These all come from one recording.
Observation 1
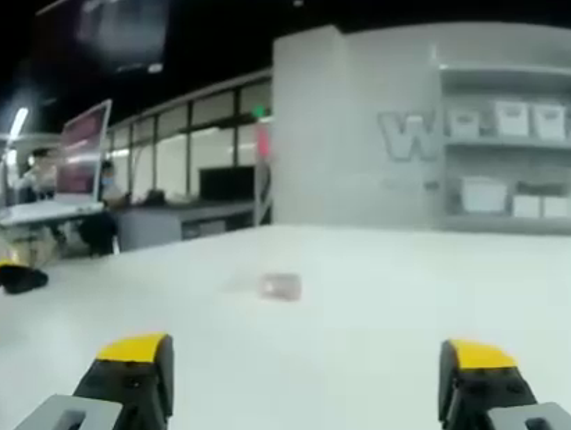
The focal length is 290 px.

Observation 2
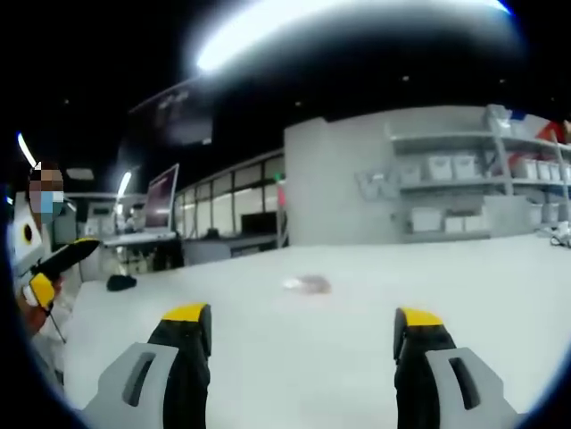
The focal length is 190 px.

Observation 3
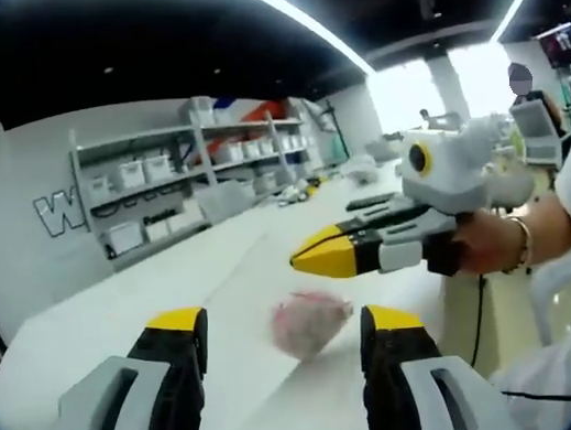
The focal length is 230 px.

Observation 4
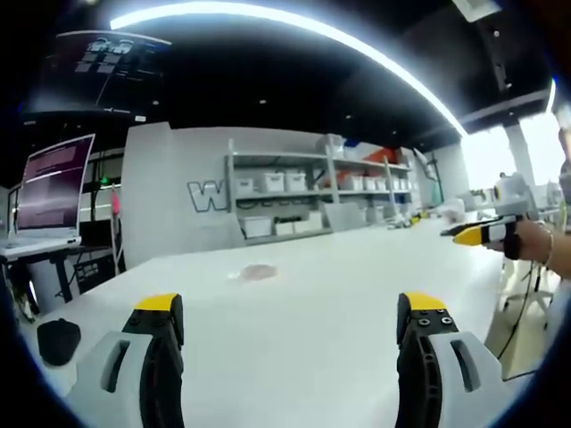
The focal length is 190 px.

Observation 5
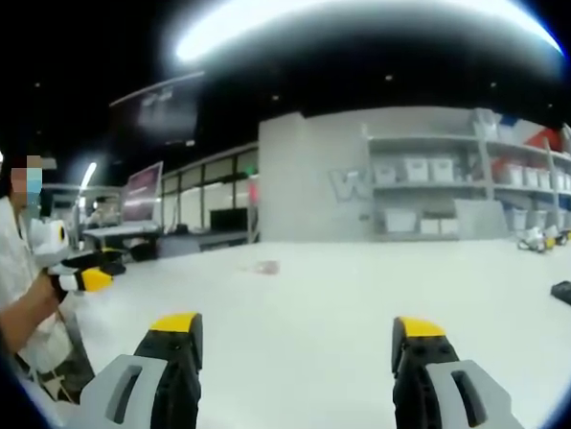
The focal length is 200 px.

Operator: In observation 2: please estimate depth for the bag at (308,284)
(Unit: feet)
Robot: 1.3
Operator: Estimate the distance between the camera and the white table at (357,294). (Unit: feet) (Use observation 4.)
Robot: 0.9
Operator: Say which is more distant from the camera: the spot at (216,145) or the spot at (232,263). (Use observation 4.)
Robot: spot at (216,145)
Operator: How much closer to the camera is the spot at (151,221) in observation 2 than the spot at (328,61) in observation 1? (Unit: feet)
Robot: 6.8
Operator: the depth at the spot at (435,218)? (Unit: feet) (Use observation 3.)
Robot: 0.5
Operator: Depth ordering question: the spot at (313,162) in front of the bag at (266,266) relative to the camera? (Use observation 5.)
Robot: no
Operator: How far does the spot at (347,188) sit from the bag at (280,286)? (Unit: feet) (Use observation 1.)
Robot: 8.0
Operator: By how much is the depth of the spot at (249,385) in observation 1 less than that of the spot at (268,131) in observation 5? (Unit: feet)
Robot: 9.6
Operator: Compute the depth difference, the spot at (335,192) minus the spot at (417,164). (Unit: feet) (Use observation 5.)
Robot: 3.4
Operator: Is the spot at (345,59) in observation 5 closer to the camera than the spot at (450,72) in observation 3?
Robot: yes
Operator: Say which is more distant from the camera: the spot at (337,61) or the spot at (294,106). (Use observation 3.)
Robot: spot at (294,106)
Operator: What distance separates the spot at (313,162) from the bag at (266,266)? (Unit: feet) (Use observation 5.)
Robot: 8.7
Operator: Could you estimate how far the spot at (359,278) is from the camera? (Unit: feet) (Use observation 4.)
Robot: 1.1
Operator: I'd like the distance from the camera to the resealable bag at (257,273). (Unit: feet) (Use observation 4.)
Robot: 1.5
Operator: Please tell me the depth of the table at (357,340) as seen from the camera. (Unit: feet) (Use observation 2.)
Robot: 0.6
